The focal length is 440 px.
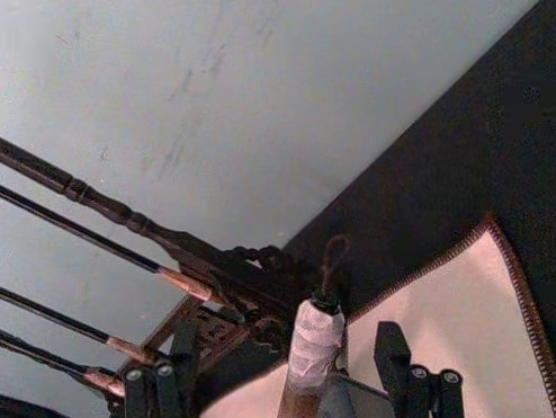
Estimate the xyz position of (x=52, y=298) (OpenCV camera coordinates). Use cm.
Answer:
(-34.2, 13.5, 66.6)

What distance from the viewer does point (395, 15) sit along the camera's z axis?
324mm

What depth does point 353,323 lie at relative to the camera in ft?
1.023

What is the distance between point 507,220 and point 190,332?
17.8 centimetres

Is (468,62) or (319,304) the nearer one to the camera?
(319,304)

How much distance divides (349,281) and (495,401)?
162 mm

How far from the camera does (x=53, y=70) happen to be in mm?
388

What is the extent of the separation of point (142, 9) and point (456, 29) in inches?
9.49

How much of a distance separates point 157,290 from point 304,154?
31.4 cm

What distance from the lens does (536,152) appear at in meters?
0.242

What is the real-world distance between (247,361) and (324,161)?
0.677ft

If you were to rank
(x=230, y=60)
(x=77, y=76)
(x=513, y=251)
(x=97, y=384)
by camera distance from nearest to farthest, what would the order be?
1. (x=513, y=251)
2. (x=230, y=60)
3. (x=77, y=76)
4. (x=97, y=384)

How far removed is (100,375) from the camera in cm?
41.5

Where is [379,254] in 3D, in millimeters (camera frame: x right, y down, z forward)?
(75, 33, 329)

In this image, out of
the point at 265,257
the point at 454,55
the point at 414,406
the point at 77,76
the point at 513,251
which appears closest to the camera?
the point at 414,406

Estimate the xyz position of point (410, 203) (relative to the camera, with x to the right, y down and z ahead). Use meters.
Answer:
(0.096, -0.004, 0.325)

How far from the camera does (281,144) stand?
417 millimetres

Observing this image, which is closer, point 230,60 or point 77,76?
point 230,60

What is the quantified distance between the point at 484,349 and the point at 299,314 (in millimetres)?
118

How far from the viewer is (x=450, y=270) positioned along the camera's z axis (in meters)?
0.252

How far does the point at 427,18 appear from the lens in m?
0.323

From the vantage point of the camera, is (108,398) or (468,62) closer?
(468,62)

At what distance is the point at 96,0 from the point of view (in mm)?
339
